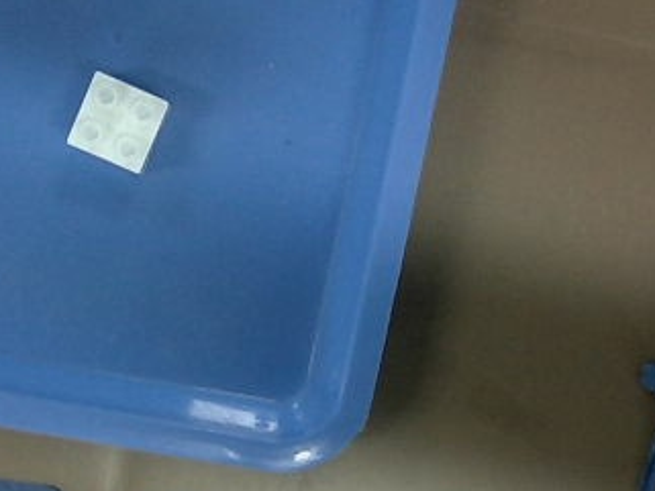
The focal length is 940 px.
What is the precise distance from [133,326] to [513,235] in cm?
17.6

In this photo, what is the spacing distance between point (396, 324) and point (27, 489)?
7.23 inches

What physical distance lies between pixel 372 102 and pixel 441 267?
8.0 cm

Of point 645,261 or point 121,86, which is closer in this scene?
point 121,86

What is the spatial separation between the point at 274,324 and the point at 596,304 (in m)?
0.149

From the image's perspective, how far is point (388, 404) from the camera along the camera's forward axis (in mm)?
432

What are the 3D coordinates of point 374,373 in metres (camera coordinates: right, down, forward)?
(0.020, 0.055, 0.399)

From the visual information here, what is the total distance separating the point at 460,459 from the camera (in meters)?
0.438

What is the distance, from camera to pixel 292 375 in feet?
1.390

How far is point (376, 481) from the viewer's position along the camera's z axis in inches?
17.11

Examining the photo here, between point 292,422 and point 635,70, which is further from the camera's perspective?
point 635,70

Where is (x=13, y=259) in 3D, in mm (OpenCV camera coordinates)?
(-138, 6, 408)

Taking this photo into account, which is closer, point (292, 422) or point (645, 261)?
point (292, 422)

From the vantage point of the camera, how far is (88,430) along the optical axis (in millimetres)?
390

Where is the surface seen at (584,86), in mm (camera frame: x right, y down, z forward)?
(115, -71, 431)

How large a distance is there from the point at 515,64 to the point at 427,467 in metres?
0.188

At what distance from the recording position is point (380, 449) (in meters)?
0.434

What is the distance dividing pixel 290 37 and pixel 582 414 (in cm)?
21.8

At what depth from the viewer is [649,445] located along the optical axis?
0.446 metres

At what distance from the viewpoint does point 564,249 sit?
0.435m

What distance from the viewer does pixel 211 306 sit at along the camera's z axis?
419 mm
